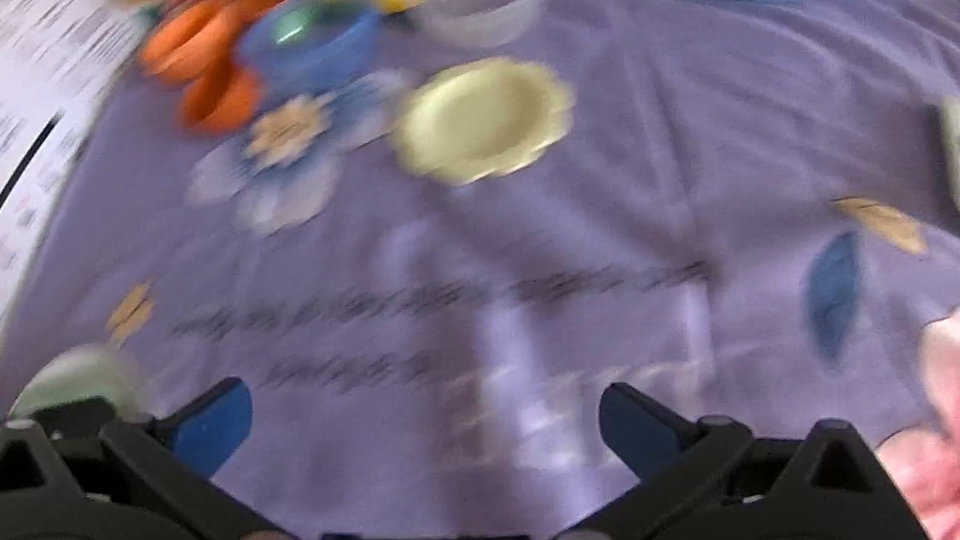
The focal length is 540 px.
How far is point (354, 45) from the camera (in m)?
0.337
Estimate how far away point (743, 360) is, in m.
0.188
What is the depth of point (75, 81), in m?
0.517
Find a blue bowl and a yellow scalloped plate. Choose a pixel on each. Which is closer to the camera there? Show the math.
Blue bowl: pixel (308, 30), depth ≈ 39.8 cm
Yellow scalloped plate: pixel (482, 118), depth ≈ 30.4 cm
Depths: 30.4 < 39.8
Answer: yellow scalloped plate
